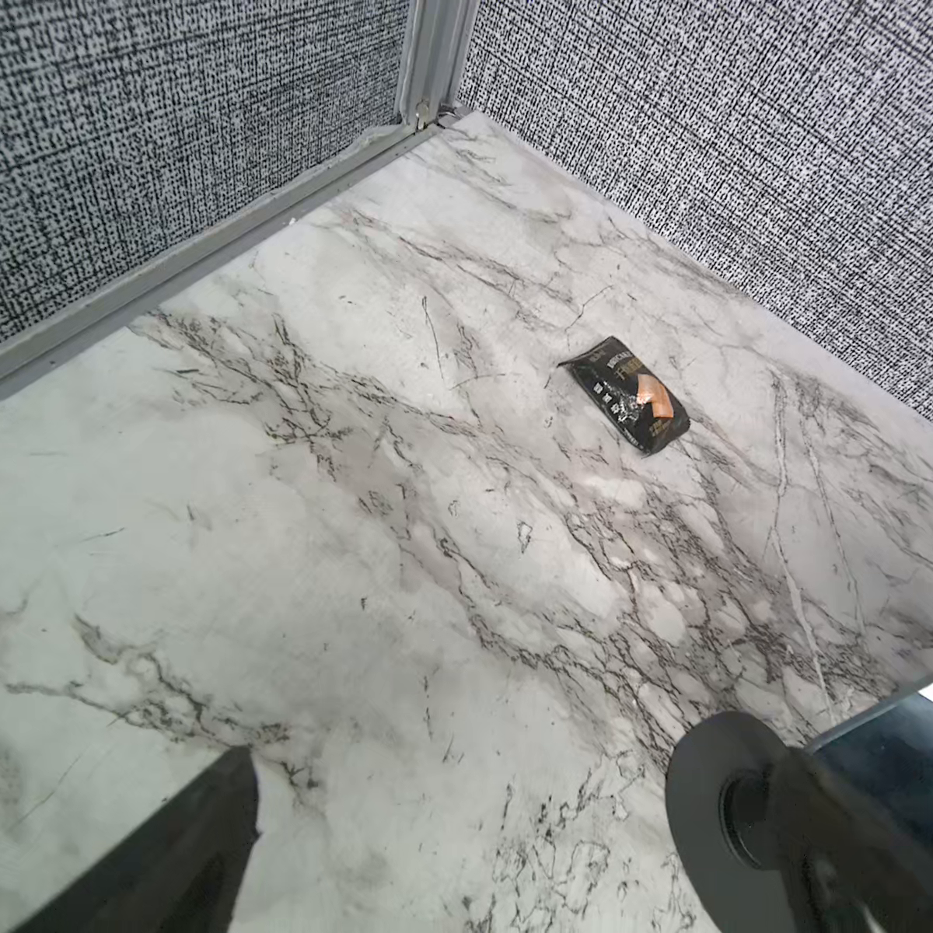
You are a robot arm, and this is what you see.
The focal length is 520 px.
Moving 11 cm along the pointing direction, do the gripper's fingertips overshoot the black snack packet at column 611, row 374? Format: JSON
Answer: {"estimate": false}
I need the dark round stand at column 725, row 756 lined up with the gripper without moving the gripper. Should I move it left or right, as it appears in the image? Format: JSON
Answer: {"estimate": "left"}
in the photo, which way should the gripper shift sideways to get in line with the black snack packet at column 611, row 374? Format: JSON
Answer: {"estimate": "right"}
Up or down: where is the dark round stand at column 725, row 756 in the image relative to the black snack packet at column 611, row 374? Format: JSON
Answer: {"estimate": "down"}
